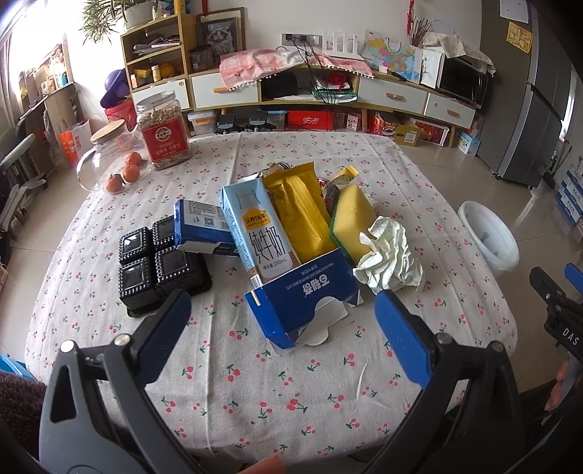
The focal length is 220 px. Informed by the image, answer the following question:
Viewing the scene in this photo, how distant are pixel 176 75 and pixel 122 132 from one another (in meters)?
0.98

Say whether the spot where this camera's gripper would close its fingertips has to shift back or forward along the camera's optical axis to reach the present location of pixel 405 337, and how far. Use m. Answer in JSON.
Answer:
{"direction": "back", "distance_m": 0.057}

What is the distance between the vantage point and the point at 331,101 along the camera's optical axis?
1.06m

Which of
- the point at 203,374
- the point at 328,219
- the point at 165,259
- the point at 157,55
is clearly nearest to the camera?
the point at 203,374

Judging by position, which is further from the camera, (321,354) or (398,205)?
(398,205)

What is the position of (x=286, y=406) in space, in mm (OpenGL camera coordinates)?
(4, -159, -154)

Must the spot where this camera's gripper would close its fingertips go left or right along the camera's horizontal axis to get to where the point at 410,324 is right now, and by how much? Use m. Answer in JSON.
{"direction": "right", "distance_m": 0.052}

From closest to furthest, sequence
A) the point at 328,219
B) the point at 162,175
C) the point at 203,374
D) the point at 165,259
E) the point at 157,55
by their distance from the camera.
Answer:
the point at 203,374 < the point at 165,259 < the point at 328,219 < the point at 162,175 < the point at 157,55

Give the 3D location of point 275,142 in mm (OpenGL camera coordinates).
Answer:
(-15, 193, -471)

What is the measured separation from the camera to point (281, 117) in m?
1.20

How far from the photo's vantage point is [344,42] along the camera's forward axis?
97.2 centimetres

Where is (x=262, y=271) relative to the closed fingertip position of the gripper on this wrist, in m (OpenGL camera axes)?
(-0.019, -0.006, -0.080)

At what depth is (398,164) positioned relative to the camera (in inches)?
16.63

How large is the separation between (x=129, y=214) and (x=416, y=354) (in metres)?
0.41

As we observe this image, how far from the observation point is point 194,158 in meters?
0.43

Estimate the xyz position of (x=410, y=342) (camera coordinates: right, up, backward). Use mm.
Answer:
(50, -45, -70)

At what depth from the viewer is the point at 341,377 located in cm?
17.3

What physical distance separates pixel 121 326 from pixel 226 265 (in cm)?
15.6

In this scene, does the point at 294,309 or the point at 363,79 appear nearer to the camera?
the point at 294,309

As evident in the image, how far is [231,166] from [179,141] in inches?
5.04

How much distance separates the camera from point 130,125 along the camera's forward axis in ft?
3.61

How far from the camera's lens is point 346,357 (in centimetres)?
18.7

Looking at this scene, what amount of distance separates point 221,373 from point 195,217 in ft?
0.54

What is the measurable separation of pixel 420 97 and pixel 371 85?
1.131 ft

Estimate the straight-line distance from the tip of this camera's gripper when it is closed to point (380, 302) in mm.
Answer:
58

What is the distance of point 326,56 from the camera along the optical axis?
0.94 meters
